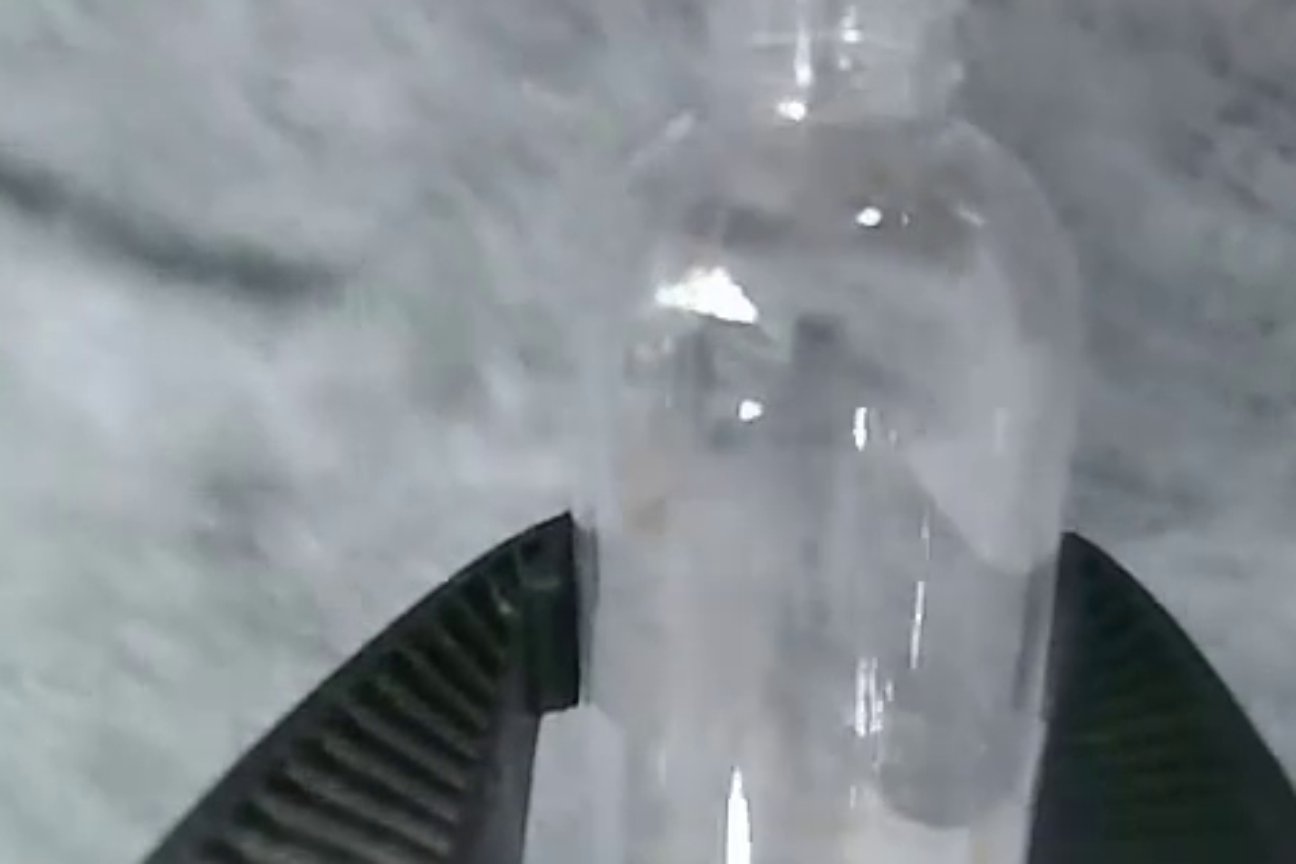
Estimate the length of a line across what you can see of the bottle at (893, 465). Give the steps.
True size ≈ 4.9 cm
Edge pixels: (599, 448), (1066, 476)
Size in pixels = √((1066 − 599)² + (476 − 448)²) = 468 px
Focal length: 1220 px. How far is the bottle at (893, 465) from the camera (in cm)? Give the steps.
Distance from the camera = focal length × true size / size in pixels = 1220 × 4.9 / 468 = 12.8 cm
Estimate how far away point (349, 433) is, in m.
0.134
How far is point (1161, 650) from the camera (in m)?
0.108
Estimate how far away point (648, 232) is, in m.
0.118
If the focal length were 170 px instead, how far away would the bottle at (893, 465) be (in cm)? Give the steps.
Distance from the camera = focal length × true size / size in pixels = 170 × 4.9 / 468 = 1.8 cm
